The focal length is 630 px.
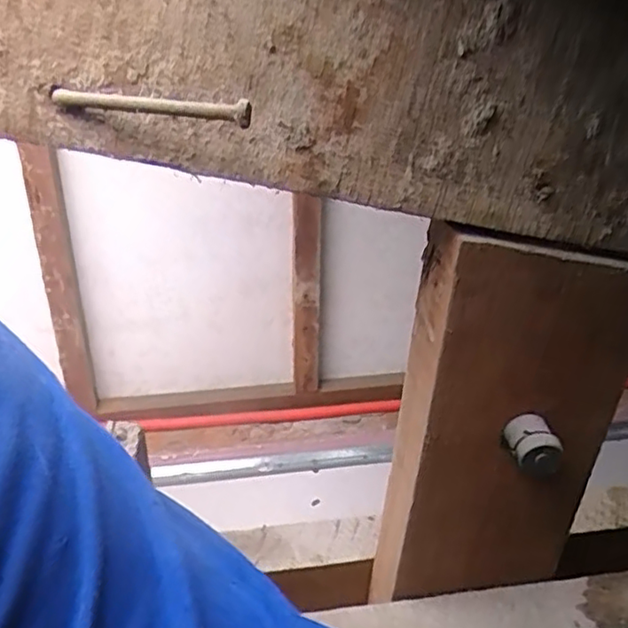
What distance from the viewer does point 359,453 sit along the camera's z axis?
1244mm

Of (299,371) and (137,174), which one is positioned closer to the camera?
(137,174)

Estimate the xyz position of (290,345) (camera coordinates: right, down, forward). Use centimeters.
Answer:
(-4.6, 6.1, 123.5)

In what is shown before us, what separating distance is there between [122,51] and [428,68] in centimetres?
11.8

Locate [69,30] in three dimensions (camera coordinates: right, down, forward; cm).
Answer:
(-8.9, -10.3, 23.0)

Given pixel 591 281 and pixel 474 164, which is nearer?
pixel 474 164

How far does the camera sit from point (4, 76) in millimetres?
233

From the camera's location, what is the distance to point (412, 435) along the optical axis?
14.37 inches

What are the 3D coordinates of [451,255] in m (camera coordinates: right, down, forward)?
(0.065, -0.028, 0.301)

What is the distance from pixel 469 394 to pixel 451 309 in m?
0.058

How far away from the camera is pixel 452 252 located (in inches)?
11.72

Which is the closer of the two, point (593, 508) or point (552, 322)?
point (552, 322)

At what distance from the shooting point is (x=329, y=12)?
0.241 m

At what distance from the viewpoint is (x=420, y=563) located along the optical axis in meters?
0.406

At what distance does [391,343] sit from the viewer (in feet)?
4.132

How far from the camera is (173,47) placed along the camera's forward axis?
0.238m

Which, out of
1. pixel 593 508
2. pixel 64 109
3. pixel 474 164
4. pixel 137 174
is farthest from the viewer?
pixel 137 174

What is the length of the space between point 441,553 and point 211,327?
0.866 metres

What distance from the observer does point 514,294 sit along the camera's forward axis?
30.6 cm

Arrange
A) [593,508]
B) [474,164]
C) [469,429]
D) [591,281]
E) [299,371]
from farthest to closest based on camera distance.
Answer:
1. [299,371]
2. [593,508]
3. [469,429]
4. [591,281]
5. [474,164]

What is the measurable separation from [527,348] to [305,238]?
2.662 ft

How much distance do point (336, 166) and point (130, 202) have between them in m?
0.934

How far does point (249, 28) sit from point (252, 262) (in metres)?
0.936
